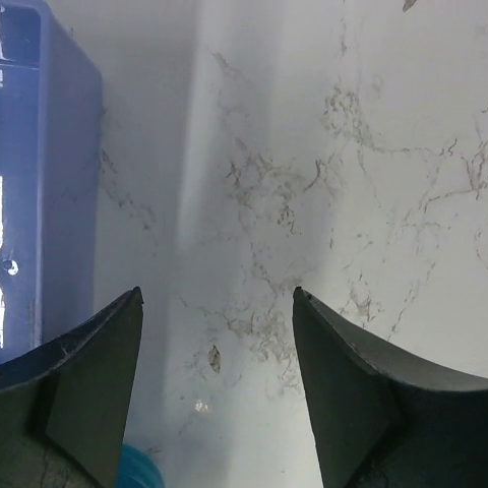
I need to line up with the light-blue rectangular plastic bin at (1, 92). How far sideways (inches)? Measured sideways from the fingers, the position of the light-blue rectangular plastic bin is 3.3 in to the left.
If the gripper moves 2 in in the direction it points, is it still short of the light-blue rectangular plastic bin, or not? Yes.
